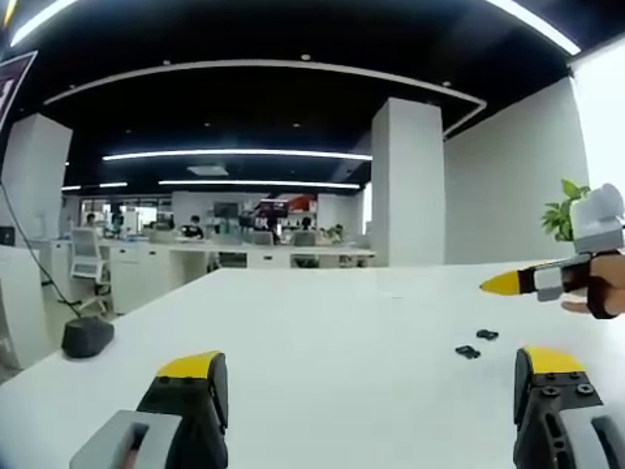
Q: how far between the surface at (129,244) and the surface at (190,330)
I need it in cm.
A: 257.2 cm.
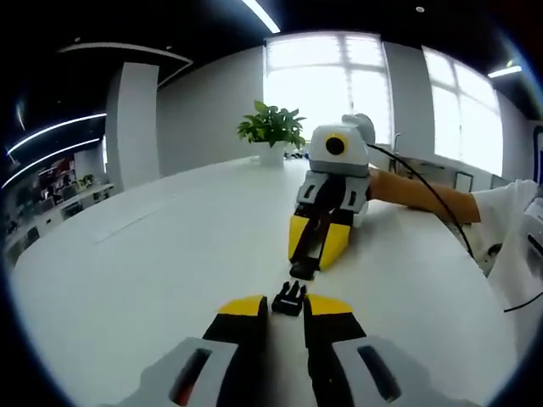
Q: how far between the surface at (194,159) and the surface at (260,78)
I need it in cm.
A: 168.4 cm.
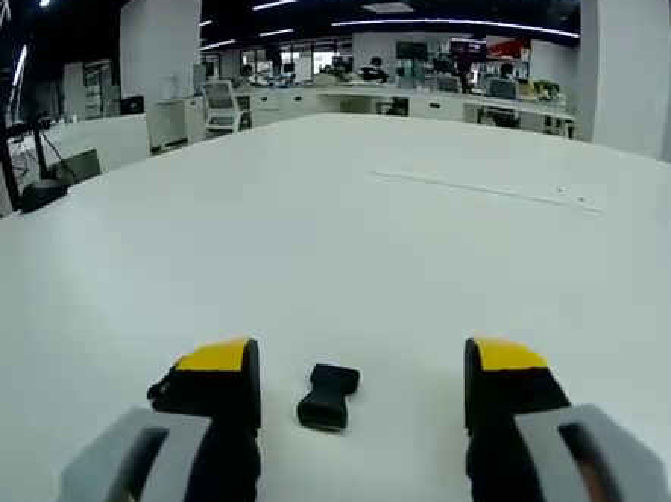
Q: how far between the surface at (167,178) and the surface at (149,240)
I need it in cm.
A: 21.0 cm.
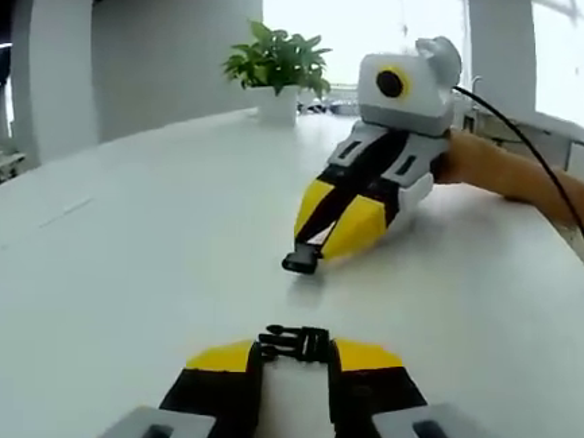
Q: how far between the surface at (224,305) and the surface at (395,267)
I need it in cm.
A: 11.3 cm.
